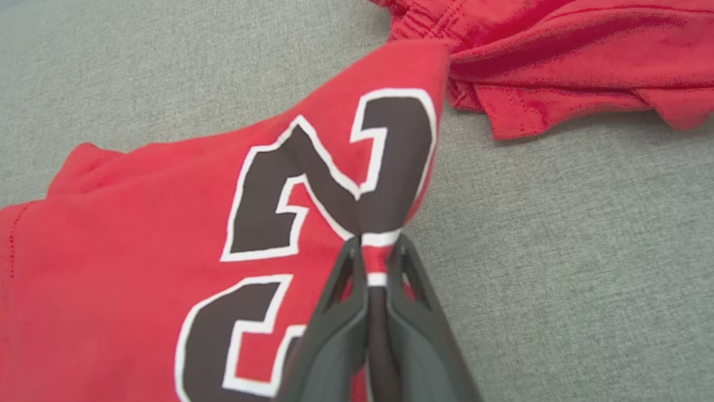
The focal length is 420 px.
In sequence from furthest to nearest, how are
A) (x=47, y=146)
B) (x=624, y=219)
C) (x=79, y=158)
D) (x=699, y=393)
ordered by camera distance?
1. (x=47, y=146)
2. (x=79, y=158)
3. (x=624, y=219)
4. (x=699, y=393)

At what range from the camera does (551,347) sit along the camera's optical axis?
0.15m

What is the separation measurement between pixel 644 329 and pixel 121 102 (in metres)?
0.29

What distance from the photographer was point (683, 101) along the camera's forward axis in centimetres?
15.6

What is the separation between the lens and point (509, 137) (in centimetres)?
18.8

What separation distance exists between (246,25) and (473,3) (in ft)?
0.49

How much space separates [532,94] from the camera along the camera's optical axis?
0.18 metres

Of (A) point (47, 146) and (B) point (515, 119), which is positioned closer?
(B) point (515, 119)

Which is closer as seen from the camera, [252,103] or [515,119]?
[515,119]

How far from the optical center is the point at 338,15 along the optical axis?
0.25 metres

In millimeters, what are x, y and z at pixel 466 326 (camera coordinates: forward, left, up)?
(159, -42, -48)

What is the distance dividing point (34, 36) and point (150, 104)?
0.572 ft

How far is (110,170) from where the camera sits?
0.20m

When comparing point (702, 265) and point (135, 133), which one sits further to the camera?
point (135, 133)

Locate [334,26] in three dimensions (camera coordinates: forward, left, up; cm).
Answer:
(24.6, 1.3, 10.1)

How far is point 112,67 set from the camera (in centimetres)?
27.4

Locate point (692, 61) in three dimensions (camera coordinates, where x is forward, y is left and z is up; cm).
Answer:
(15.5, -12.6, 5.3)

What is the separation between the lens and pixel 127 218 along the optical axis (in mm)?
174

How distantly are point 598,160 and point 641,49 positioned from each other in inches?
1.75

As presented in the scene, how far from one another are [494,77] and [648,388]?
0.13m

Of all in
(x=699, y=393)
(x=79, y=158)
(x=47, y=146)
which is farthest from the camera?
(x=47, y=146)

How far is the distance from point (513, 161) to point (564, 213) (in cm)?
3.1

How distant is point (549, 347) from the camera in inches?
5.86
